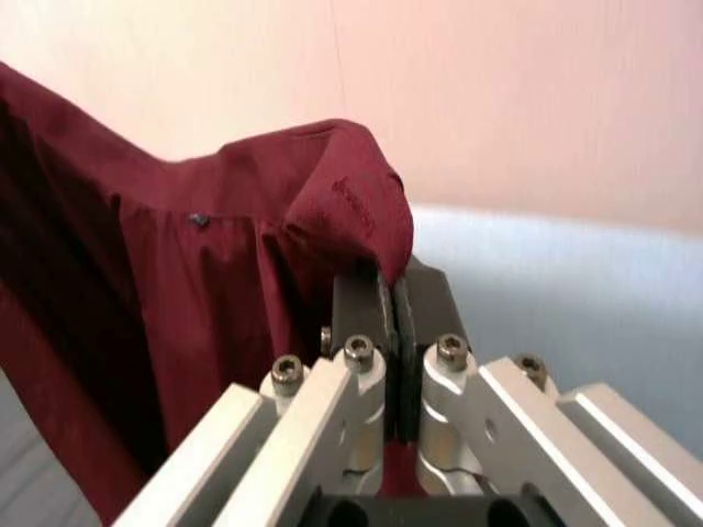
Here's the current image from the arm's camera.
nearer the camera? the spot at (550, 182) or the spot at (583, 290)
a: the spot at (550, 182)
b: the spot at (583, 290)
b
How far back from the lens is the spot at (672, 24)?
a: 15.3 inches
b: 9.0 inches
a
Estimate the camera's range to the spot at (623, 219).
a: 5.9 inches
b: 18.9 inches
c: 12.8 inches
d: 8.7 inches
b
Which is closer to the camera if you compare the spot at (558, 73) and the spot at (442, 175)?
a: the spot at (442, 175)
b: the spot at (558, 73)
b
